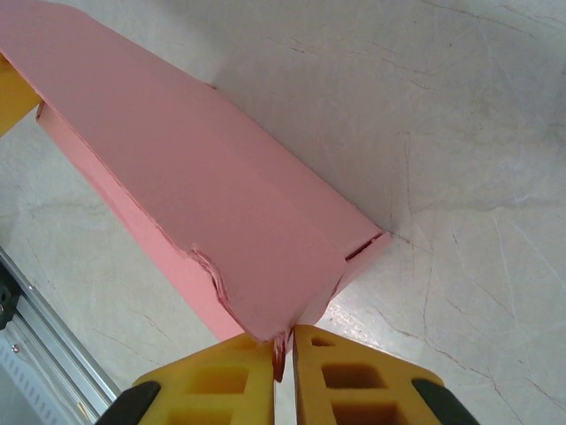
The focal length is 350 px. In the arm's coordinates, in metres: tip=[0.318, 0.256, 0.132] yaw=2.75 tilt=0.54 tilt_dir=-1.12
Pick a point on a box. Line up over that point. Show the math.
Box: at (203, 204)
Spot straight below the gripper: (366, 254)
Error right in the picture ~ -0.016 m
Error up in the picture ~ 0.038 m
Picture right, in the arm's axes = (cos(yaw), sin(yaw)) = (cos(2.75), sin(2.75)) = (-0.924, 0.382)
Picture up, in the arm's axes = (-sin(yaw), cos(yaw)) = (-0.382, -0.924)
Move = error right * picture right + error up * picture up = -0.016 * (-0.924, 0.382) + 0.038 * (-0.382, -0.924) = (0.000, -0.041) m
New position = tip + move = (0.318, 0.256) + (0.000, -0.041) = (0.318, 0.215) m
Length of the move = sqrt(0.000**2 + (-0.041)**2) = 0.041 m
Already lined up (within 0.02 m)? 0.041 >= 0.02, so no
